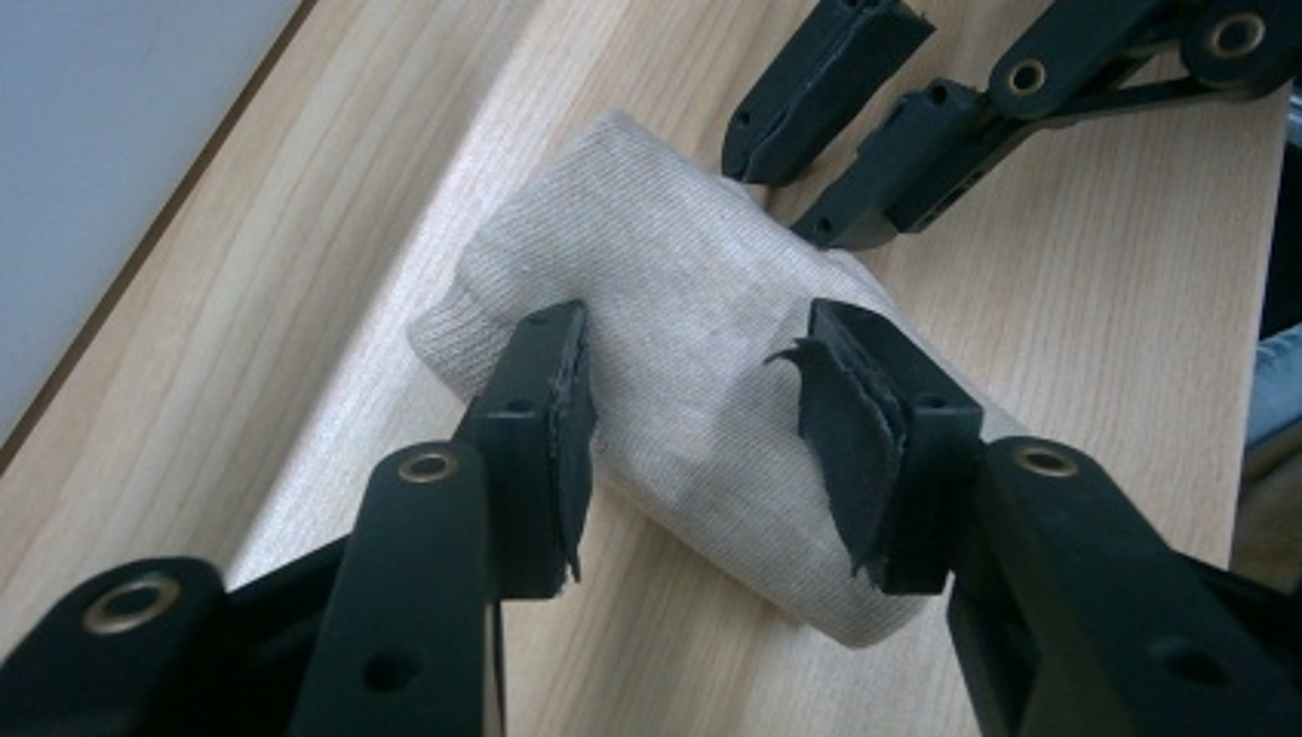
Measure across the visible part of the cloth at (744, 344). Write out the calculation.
True size ≈ 5.0 cm
Endpoints: (638, 505), (810, 247)
Apparent size = √((810 − 638)² + (505 − 247)²) = 310 px
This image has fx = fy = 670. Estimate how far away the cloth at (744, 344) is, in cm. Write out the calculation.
Distance = focal length × true size / apparent size = 670 × 5.0 / 310 = 10.8 cm
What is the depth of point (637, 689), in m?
0.117
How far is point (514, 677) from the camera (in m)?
0.116
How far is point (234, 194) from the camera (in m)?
0.135
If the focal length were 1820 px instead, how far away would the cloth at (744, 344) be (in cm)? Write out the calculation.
Distance = focal length × true size / apparent size = 1820 × 5.0 / 310 = 29.4 cm
